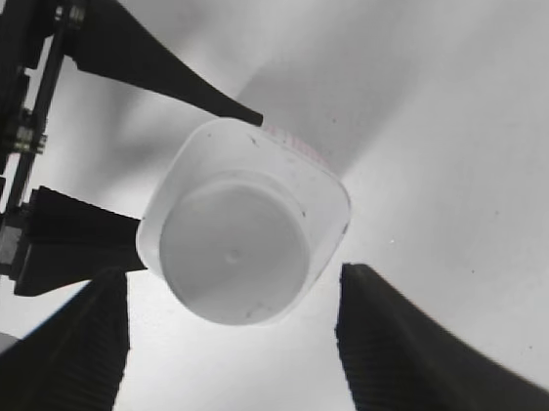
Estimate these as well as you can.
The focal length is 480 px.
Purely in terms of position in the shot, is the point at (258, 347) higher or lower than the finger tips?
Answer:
The point at (258, 347) is lower in the shot.
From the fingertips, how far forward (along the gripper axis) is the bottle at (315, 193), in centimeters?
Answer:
Approx. 3.0 centimeters.
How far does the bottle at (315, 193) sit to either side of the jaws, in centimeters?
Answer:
I'd say 2.5 centimeters right.
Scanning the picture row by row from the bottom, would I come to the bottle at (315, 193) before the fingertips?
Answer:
No.
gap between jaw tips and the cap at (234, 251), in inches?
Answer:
The cap at (234, 251) is 0.5 inches away.
